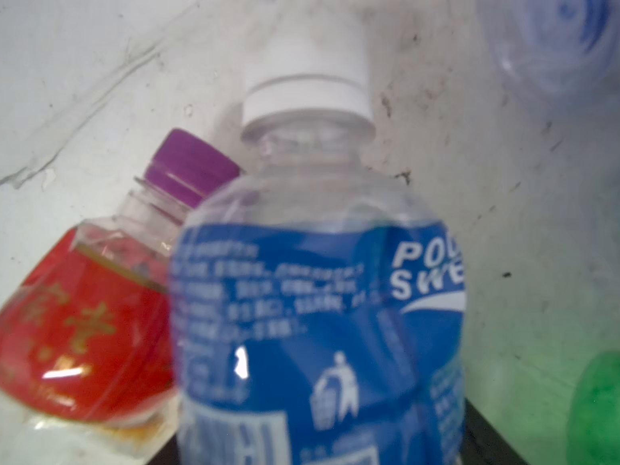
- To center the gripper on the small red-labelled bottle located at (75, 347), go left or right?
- left
